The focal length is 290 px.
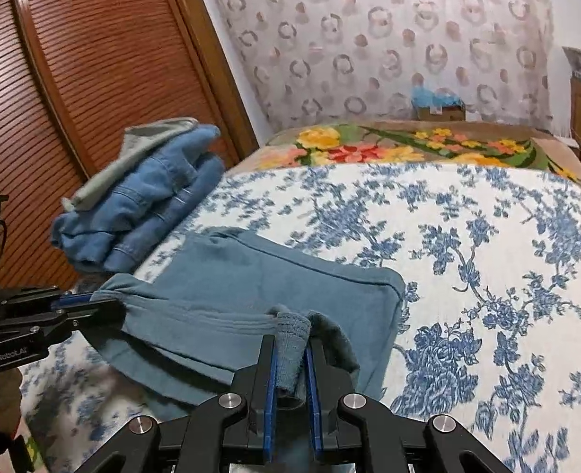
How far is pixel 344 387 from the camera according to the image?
0.294 ft

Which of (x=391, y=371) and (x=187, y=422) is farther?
(x=391, y=371)

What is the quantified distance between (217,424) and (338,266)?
202 mm

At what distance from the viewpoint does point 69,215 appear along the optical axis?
1.089ft

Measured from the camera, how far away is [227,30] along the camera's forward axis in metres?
1.830

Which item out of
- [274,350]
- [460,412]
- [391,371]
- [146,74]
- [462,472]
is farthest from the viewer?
[146,74]

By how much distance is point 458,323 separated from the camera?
7.31 inches

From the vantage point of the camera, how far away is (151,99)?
0.940 m

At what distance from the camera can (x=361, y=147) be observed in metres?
1.128

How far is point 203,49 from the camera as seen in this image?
112.0cm

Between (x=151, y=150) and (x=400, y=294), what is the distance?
412mm

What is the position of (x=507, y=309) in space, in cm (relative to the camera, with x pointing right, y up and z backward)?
(17.1, -5.2, -17.8)

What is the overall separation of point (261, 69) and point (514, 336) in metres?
2.286

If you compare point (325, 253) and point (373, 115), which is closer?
point (325, 253)

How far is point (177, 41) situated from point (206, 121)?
412mm

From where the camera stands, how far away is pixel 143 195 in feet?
1.224

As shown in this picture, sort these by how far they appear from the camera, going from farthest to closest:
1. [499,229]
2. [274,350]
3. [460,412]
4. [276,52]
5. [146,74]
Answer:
[276,52]
[146,74]
[499,229]
[460,412]
[274,350]

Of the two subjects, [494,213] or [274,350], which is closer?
[274,350]

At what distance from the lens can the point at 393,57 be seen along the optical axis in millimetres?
1559

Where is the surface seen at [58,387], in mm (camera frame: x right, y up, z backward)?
(-282, -169, -233)

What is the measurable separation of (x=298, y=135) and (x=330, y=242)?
1.191 meters

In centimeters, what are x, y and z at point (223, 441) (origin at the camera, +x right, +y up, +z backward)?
(-1.8, -5.3, -6.2)

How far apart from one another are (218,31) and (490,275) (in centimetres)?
240.3
